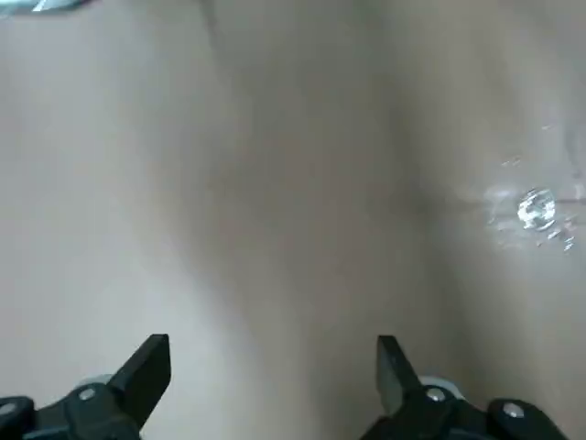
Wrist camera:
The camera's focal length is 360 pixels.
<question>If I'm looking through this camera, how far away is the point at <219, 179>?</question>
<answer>~39.5 centimeters</answer>
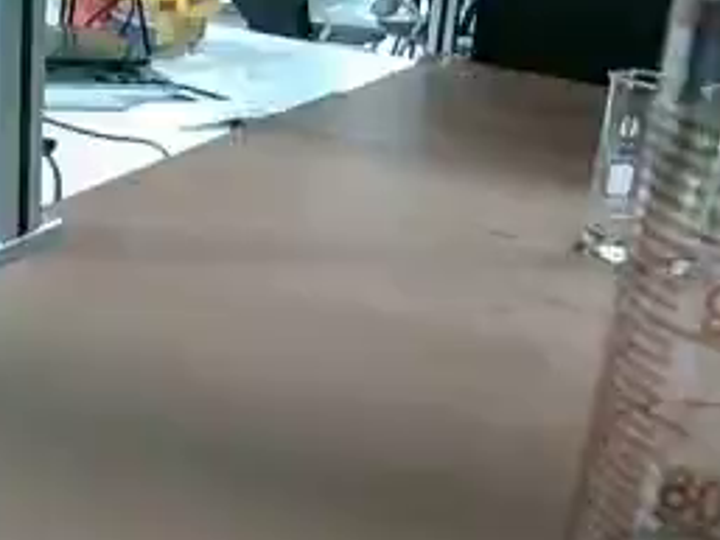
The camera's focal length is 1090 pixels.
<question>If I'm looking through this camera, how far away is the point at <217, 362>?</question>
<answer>~48.1 centimeters</answer>
